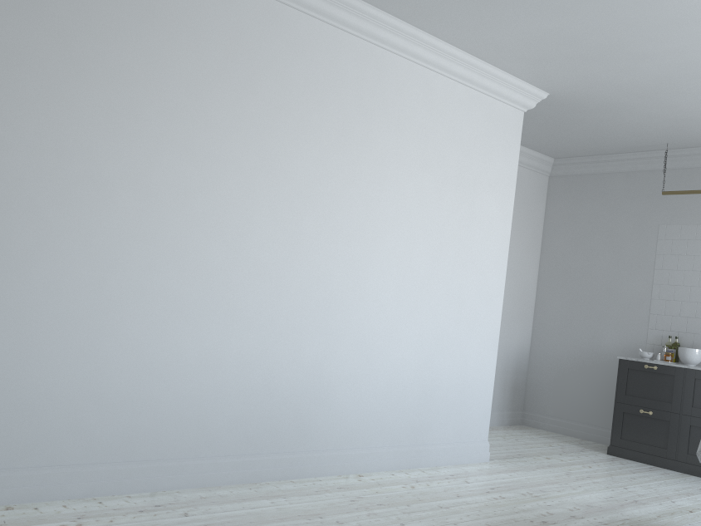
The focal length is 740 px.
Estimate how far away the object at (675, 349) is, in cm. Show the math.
Opposite edges: (675, 335), (674, 362)
Real span ~ 28.3 cm
Span in pixels = sqrt((675 - 674)**2 + (362 - 335)**2) = 27 px
Distance = focal length * real span / span in pixels = 740 * 28.3 / 27 = 775.6 cm
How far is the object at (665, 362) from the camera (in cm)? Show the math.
Opposite edges: (653, 360), (683, 364)
Real span ~ 32.6 cm
Span in pixels = sqrt((683 - 653)**2 + (364 - 360)**2) = 30 px
Distance = focal length * real span / span in pixels = 740 * 32.6 / 30 = 804.1 cm
